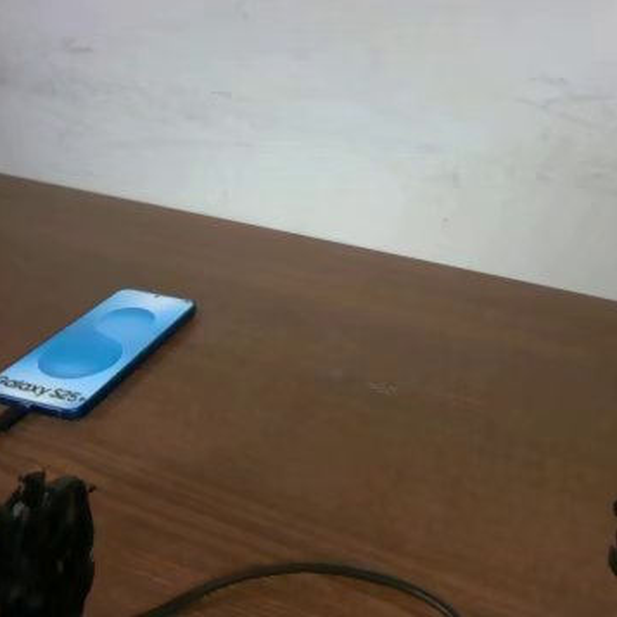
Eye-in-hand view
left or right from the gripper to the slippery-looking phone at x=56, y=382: left
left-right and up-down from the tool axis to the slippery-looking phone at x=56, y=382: left by 8 in, down by 5 in
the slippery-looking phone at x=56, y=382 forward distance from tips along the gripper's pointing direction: 10 in
